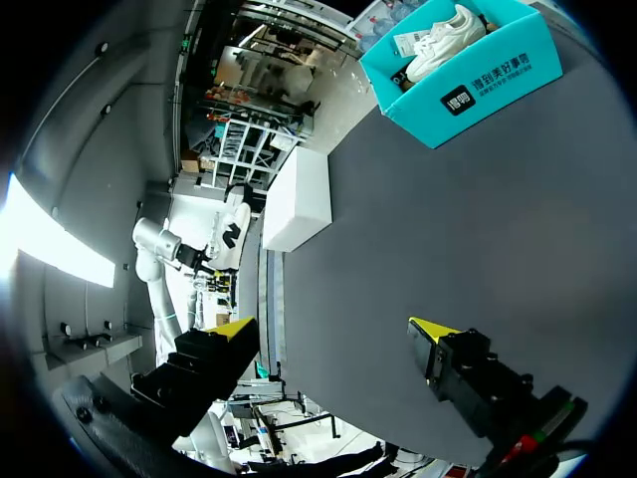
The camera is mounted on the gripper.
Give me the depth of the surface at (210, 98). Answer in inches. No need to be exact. The surface at (210, 98) sits about 86 in away.
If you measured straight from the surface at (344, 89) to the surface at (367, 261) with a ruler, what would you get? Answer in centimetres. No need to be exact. It comes to 297 cm.
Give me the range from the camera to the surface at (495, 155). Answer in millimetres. About 267 mm.
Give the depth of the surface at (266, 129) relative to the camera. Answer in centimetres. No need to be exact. The camera is 292 cm from the surface at (266, 129).
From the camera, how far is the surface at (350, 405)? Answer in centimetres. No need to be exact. 49 cm or so.
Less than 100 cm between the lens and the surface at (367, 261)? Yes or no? Yes.
